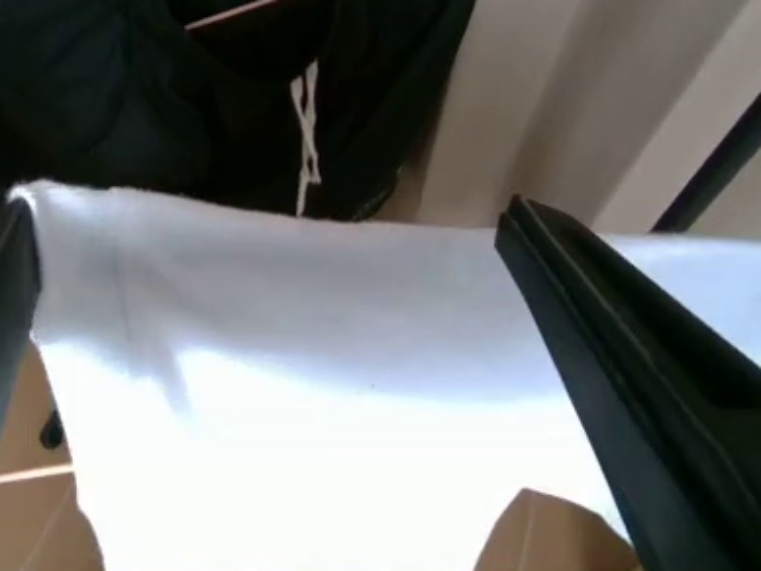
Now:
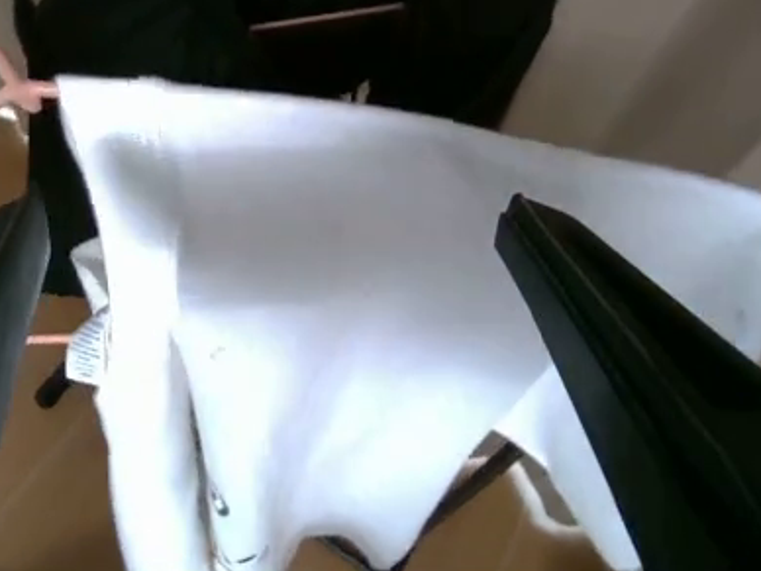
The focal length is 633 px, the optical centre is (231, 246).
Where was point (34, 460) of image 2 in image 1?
[47, 506]
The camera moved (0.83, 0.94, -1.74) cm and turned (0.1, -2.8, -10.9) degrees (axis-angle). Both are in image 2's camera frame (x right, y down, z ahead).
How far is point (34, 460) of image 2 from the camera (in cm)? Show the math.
In image 1: (47, 506)
Lens distortion: small
With the camera's turn undone = (47, 506) rotated by (-0.1, 2.8, 10.9) degrees = (35, 467)
Disparity in y = 467 - 460 = 7 px, too small to triangulate
Estimated depth: about 121.0 cm
